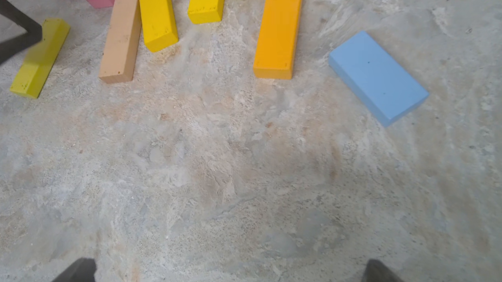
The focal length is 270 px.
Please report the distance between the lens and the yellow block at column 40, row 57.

~305 millimetres

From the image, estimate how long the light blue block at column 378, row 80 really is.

~61 millimetres

